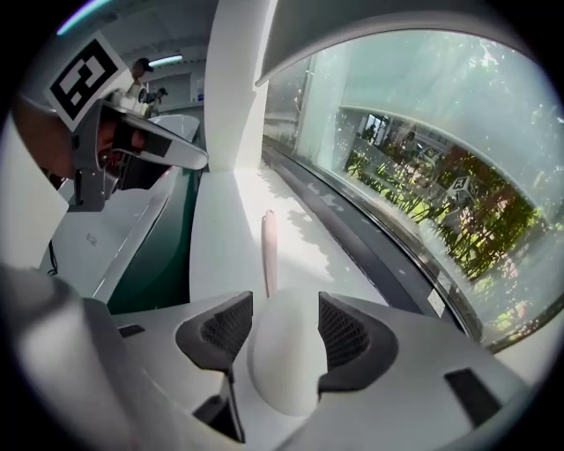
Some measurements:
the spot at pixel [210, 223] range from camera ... 26.8cm.
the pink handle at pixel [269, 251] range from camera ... 23.9cm.
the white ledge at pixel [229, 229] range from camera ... 26.4cm.
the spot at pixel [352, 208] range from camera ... 30.1cm.
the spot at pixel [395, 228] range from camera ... 25.7cm.
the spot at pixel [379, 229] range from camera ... 25.3cm.
